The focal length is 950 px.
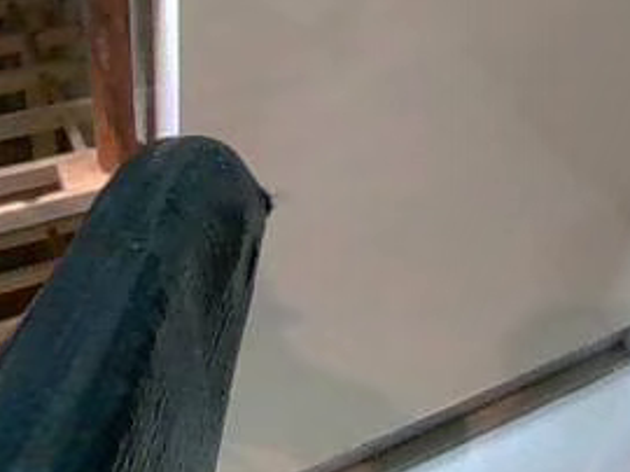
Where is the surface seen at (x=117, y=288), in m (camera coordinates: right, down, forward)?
(-0.014, 0.004, 0.072)

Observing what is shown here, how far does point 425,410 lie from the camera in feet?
2.829

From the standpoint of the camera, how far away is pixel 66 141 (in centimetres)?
59.5

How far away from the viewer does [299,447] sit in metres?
0.816

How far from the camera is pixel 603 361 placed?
98.0cm

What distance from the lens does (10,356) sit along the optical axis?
0.069 meters

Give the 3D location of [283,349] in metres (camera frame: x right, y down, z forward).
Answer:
(-0.021, 0.080, 0.704)

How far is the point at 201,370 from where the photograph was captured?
0.082 meters

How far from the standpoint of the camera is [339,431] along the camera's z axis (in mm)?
824

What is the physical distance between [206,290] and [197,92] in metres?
0.406

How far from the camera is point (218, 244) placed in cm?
8.5

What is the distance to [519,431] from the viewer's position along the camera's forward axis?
3.177 ft

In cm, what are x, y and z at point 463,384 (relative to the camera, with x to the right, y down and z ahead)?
(13.3, 13.1, 85.5)
